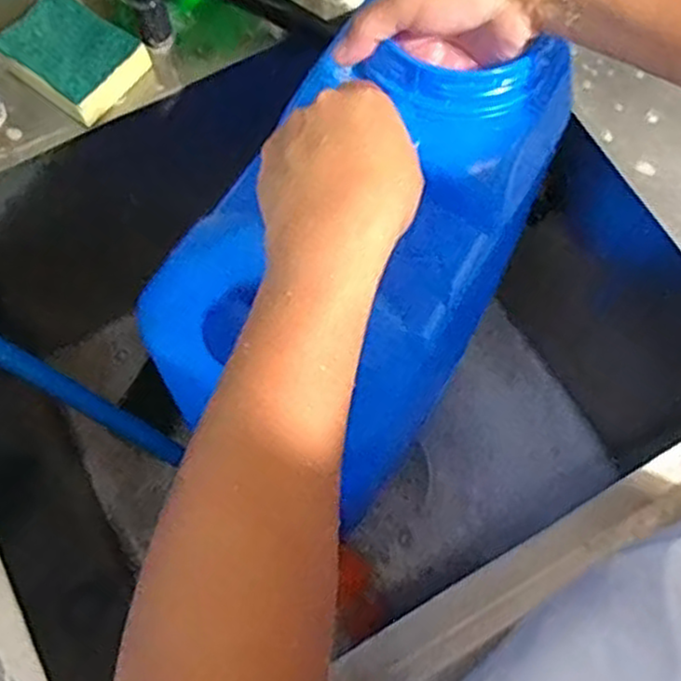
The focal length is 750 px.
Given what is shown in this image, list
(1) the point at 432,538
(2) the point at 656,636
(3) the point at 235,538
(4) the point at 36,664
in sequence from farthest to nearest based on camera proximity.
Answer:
(1) the point at 432,538
(4) the point at 36,664
(3) the point at 235,538
(2) the point at 656,636

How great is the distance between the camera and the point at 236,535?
0.273 metres

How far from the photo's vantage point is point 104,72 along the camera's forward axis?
1.846 feet

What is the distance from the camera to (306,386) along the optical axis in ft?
0.982

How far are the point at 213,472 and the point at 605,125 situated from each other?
1.500 feet

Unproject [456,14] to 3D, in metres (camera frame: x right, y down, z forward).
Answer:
(0.064, -0.178, 0.402)

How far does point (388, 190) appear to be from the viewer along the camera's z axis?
0.340 metres

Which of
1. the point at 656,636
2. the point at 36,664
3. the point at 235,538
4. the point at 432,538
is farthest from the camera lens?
the point at 432,538

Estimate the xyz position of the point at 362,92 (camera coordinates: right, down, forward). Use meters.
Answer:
(0.011, -0.124, 0.368)

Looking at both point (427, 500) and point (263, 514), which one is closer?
point (263, 514)

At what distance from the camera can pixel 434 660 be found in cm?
48.4

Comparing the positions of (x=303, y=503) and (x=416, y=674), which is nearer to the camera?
(x=303, y=503)

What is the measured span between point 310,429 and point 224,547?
55mm

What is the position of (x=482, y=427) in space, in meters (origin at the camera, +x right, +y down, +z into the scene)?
(0.159, 0.097, 0.849)

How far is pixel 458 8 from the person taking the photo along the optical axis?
1.311 feet

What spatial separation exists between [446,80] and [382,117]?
88 millimetres

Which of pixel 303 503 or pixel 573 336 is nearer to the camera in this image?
pixel 303 503

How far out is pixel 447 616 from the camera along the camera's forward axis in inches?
19.61

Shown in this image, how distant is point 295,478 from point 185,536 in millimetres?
45

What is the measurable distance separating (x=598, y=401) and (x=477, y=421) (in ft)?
0.463

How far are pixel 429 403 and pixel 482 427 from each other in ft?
0.220

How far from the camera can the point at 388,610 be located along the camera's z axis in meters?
0.781

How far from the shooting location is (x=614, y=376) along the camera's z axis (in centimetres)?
86.0
